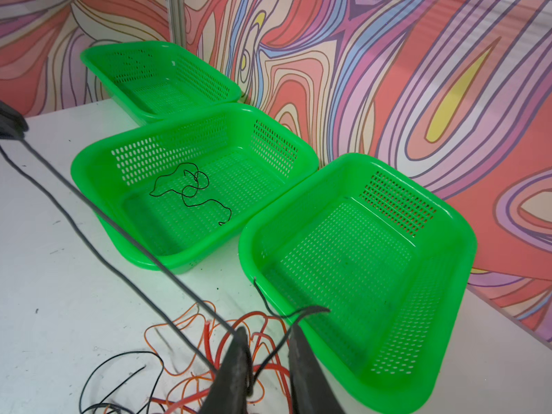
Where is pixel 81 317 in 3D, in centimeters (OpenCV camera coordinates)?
(-25.9, 13.8, 29.8)

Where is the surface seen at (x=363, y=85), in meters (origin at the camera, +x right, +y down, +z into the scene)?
(0.170, -0.224, 0.464)

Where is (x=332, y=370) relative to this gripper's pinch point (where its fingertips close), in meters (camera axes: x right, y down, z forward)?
(0.063, 0.105, 0.145)

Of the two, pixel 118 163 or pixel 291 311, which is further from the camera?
pixel 118 163

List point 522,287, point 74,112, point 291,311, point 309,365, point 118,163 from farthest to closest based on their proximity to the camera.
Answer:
1. point 74,112
2. point 522,287
3. point 118,163
4. point 291,311
5. point 309,365

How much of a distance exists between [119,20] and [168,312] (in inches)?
28.17

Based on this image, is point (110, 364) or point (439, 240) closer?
point (110, 364)

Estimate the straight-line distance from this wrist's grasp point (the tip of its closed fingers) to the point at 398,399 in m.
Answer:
0.226

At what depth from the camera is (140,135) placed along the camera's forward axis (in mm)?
404

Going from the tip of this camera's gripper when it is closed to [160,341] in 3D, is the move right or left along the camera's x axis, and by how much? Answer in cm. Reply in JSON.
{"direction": "left", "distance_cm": 14.8}

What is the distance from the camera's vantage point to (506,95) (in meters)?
0.349

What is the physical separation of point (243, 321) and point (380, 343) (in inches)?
7.98

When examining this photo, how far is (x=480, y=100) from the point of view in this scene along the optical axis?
1.208 feet

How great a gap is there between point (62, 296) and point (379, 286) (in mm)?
488

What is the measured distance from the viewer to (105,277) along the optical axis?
1.095 feet

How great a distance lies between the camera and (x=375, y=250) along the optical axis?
463 millimetres

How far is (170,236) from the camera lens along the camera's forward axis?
0.393 meters

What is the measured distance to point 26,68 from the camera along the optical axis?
0.509 meters

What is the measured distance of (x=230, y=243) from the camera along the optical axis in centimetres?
41.2

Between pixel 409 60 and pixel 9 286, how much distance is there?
0.688m

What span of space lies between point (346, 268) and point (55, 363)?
1.398 feet

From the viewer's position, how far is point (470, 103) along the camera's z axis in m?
0.377

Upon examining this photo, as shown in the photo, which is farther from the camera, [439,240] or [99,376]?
[439,240]

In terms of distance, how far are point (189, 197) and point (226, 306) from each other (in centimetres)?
21.0

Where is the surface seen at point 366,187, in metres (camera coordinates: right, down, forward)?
(0.198, -0.040, 0.523)

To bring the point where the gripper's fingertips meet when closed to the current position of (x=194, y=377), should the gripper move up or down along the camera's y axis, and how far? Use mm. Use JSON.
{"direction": "down", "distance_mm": 148}

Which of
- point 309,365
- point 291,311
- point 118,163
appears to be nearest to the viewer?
point 309,365
